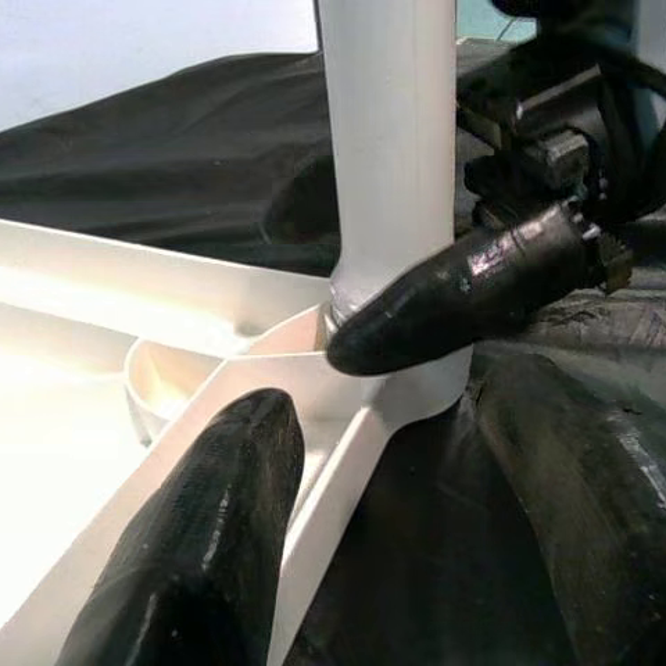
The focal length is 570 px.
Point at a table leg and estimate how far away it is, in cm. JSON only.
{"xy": [386, 154], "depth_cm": 15.1}
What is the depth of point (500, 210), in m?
0.166
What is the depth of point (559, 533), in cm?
7.5
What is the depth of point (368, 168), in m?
0.155
